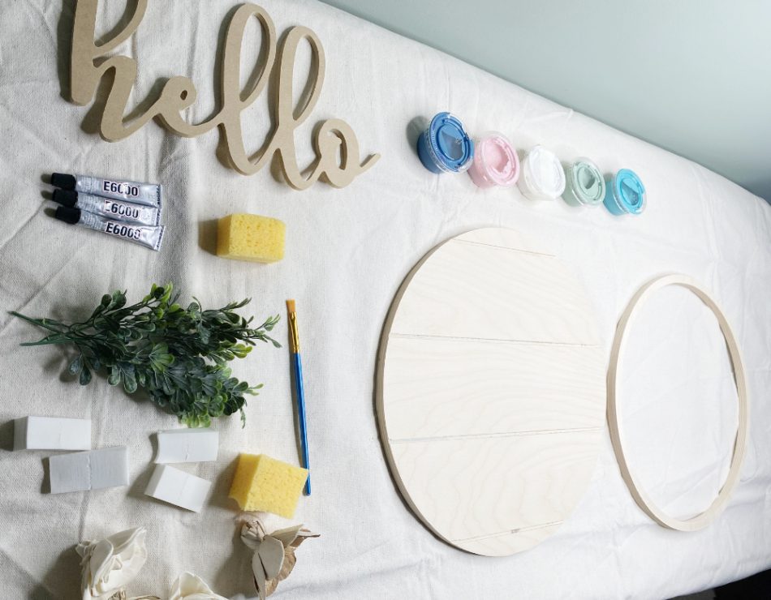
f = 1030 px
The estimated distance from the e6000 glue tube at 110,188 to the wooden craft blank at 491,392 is 15.0 inches.
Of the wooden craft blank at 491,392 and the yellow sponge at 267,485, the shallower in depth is the yellow sponge.
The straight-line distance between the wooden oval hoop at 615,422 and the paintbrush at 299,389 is 14.6 inches.
